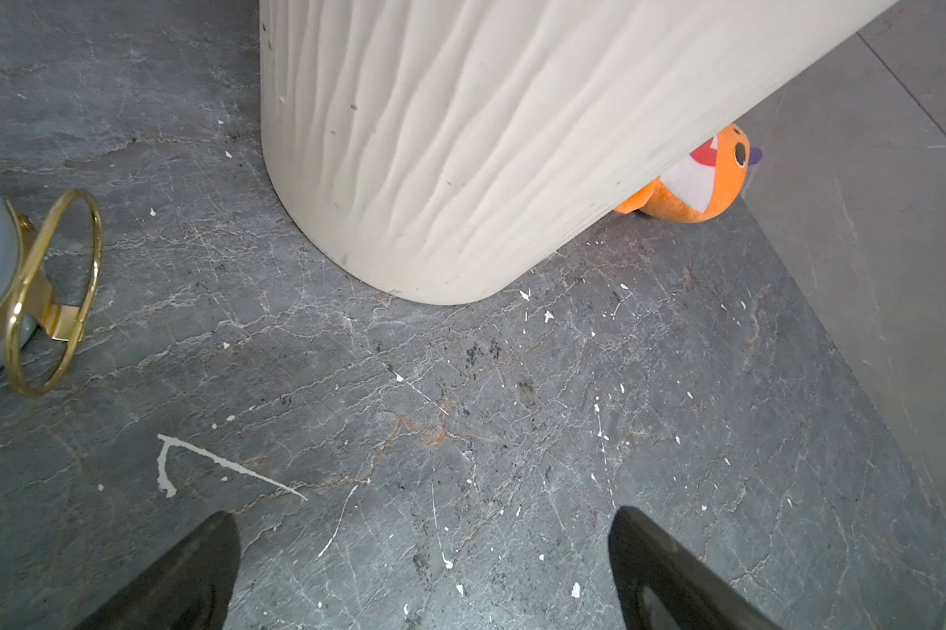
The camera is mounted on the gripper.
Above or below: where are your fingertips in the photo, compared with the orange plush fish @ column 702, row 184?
below

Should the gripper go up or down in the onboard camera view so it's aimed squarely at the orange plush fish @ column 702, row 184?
up

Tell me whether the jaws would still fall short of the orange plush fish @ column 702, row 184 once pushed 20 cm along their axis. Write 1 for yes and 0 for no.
1

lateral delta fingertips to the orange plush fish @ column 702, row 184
right by 25.9 cm

